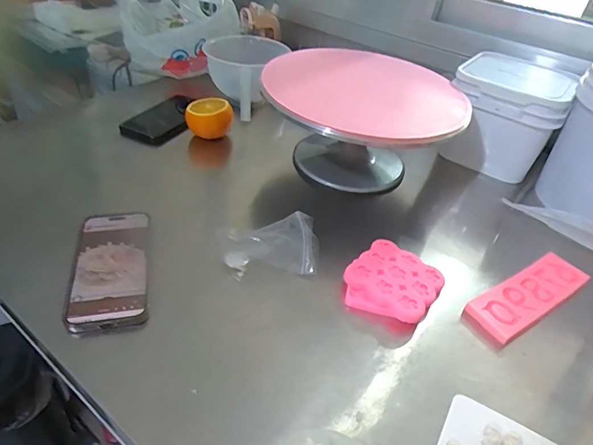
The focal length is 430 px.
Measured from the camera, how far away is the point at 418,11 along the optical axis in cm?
83.4

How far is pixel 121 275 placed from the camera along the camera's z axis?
454 mm

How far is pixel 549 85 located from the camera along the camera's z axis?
0.690 meters

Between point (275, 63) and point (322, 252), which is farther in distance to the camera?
point (322, 252)

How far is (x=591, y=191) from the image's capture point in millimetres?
616

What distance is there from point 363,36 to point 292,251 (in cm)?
77.4

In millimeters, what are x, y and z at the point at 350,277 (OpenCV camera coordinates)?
(60, 61, 476)

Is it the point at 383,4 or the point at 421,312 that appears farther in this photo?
the point at 383,4

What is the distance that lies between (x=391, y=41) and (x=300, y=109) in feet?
2.028

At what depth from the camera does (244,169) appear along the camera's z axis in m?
0.809

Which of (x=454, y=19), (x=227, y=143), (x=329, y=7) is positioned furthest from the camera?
(x=329, y=7)

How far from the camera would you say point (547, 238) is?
0.745 m

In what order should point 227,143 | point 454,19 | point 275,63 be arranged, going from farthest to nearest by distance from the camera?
point 454,19 > point 227,143 > point 275,63

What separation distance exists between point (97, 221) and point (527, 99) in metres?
0.600

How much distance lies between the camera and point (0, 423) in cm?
81.7

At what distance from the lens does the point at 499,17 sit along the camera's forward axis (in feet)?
2.702

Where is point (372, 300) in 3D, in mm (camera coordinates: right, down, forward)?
(81, 84, 458)

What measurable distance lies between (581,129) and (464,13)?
0.362 m

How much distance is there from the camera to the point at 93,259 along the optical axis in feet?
1.534

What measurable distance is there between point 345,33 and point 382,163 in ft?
1.818

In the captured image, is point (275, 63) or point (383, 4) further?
point (383, 4)

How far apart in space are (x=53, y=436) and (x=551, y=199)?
1110 millimetres

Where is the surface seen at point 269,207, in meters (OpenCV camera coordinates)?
(-0.044, -0.024, 0.706)
